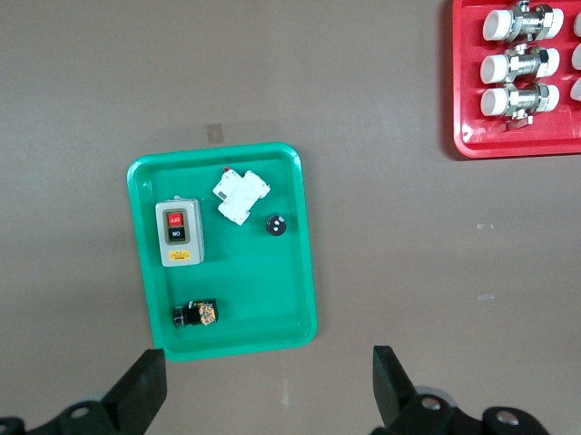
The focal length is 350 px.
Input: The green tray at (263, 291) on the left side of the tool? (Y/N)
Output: Y
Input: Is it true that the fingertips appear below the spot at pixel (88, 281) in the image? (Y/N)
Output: Y
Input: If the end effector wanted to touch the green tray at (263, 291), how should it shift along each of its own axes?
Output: 4.0 cm left, 9.2 cm down, 41.9 cm forward
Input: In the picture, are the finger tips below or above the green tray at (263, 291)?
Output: below
